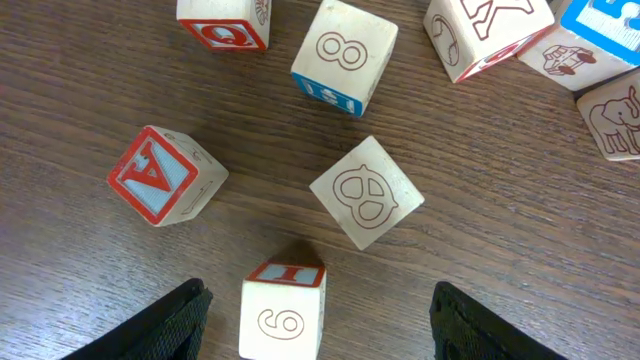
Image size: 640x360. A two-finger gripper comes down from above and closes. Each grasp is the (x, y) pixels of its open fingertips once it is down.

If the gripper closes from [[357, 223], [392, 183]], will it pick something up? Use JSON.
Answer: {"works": false, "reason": "too_narrow"}

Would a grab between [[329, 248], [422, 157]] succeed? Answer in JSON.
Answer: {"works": true}

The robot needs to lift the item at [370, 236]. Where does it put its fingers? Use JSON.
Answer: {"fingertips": [[317, 228], [412, 153]]}

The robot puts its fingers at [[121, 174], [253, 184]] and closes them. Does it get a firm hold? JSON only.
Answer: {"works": true}

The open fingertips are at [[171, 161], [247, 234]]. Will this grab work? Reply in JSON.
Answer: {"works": false, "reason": "finger_hits_object"}

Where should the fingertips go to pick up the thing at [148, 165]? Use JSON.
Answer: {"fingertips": [[168, 117], [238, 193]]}

